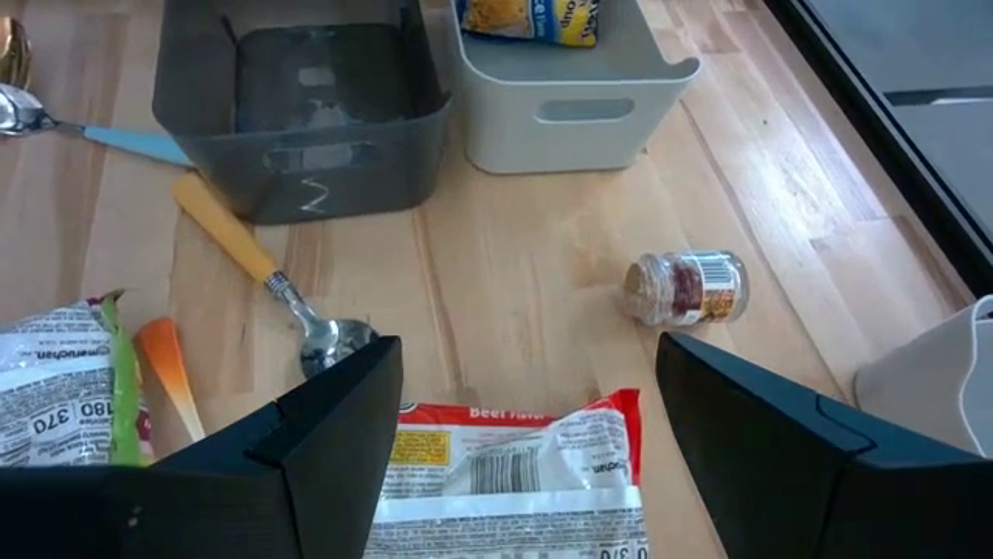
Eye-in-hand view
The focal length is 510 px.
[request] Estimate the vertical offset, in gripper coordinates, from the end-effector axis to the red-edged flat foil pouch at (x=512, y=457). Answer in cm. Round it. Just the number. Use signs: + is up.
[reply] -9
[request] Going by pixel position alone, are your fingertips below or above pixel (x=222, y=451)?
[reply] above
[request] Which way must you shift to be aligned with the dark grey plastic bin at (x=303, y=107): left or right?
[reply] left
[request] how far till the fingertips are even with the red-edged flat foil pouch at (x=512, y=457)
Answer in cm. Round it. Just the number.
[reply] 8
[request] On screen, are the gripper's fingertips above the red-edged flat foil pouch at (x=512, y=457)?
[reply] yes
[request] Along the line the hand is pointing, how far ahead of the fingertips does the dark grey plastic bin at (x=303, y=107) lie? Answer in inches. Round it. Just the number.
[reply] 10
